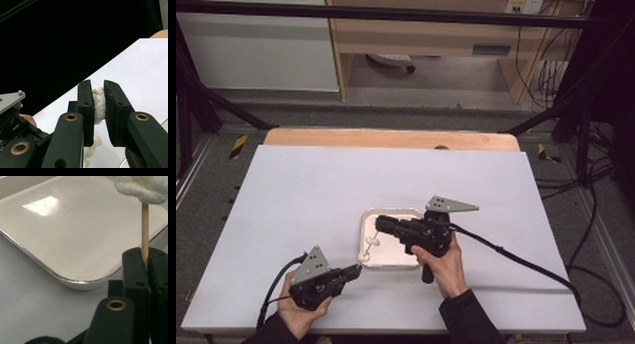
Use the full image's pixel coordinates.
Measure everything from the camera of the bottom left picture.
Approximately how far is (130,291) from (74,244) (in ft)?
0.412

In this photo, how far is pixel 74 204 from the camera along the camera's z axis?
23.5cm

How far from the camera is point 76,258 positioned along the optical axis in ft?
0.622

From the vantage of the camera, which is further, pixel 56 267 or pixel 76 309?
pixel 56 267

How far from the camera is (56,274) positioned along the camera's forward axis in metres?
0.157

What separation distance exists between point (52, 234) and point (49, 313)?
7.5 cm

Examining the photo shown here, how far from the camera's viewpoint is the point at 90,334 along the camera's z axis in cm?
6.0

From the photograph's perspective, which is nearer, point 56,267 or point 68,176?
point 56,267

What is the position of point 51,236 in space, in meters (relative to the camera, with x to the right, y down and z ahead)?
(-0.026, -0.020, 0.205)

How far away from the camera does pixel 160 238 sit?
8.23 inches

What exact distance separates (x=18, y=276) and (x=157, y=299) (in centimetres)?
12.4

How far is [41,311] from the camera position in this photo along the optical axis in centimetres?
15.9

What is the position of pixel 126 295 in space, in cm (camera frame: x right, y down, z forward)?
(1.4, 1.2, 7.9)

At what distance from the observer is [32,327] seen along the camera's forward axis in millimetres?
153

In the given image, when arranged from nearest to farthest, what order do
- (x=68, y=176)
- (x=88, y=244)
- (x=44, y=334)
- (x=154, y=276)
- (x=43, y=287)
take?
1. (x=154, y=276)
2. (x=44, y=334)
3. (x=43, y=287)
4. (x=88, y=244)
5. (x=68, y=176)

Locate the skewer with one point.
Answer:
[144,204]

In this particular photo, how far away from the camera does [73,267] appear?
183mm

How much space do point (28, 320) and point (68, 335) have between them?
0.027 metres
